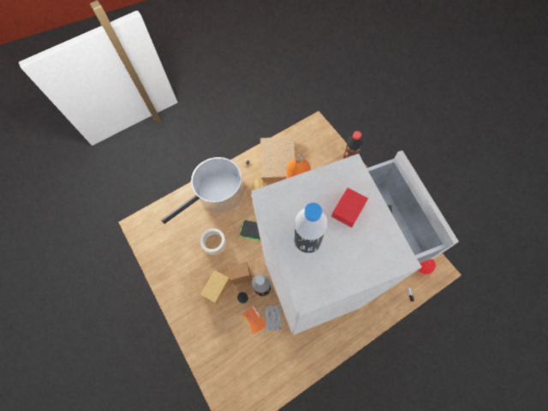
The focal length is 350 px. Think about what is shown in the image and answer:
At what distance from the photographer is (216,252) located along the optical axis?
1.369m

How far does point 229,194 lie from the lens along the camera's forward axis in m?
1.496

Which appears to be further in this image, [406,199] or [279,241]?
[406,199]

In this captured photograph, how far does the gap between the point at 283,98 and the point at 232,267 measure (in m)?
1.838

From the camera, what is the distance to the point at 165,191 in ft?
8.063

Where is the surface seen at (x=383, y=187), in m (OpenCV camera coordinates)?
(0.298, -0.050, 0.959)

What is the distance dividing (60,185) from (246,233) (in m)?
1.796

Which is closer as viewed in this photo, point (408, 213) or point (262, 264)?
point (408, 213)

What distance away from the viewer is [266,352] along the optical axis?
124.9 cm

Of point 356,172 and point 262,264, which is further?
point 262,264

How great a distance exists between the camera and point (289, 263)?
727 mm

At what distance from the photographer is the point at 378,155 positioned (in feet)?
8.270

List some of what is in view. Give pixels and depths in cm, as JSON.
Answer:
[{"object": "bottle", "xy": [353, 145], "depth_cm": 142.6}, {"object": "pot", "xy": [214, 187], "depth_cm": 151.3}]

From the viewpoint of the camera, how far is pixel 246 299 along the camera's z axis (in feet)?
4.245

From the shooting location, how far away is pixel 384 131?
2.601 m

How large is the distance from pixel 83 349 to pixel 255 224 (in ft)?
4.719

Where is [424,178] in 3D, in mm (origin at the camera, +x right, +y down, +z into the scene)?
(1043, -187, 2436)

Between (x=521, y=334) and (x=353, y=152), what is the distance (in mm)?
1557
